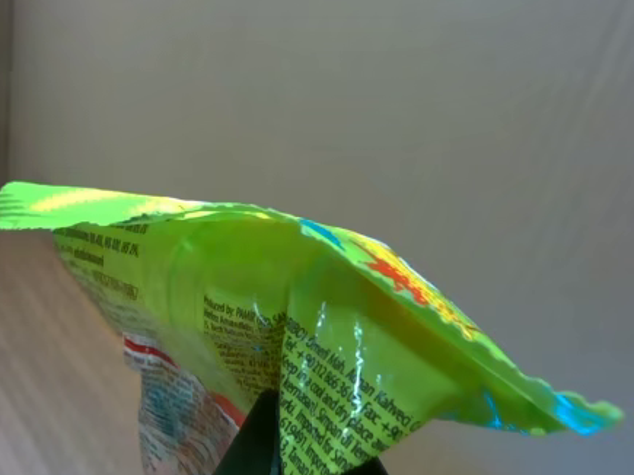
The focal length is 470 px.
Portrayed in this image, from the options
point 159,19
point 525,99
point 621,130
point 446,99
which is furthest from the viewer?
point 159,19

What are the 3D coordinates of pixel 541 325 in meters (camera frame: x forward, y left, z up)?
(0.185, -0.087, -0.034)

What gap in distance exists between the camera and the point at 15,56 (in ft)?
2.04

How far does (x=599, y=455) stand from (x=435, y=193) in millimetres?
119

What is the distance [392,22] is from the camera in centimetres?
22.3

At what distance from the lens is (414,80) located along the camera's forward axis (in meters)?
0.22

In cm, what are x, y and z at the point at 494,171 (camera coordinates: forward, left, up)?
(19.4, -7.2, 2.7)

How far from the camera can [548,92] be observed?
0.18 meters

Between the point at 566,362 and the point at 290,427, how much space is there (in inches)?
5.86

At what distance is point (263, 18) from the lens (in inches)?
11.34

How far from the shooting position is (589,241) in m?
0.17

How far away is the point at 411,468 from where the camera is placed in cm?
23.2

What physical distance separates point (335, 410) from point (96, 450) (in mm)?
318

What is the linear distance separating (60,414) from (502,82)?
35.7 centimetres

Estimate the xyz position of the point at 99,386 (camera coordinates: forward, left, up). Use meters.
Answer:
(0.376, 0.176, -0.121)

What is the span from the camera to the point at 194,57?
1.131 ft

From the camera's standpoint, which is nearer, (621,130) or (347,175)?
(621,130)

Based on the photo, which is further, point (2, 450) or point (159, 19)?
point (159, 19)

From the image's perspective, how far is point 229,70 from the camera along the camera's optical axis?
0.32m

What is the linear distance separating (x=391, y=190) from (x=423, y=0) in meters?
0.09

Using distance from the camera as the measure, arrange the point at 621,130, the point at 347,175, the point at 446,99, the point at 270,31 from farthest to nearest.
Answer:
the point at 270,31 > the point at 347,175 > the point at 446,99 > the point at 621,130
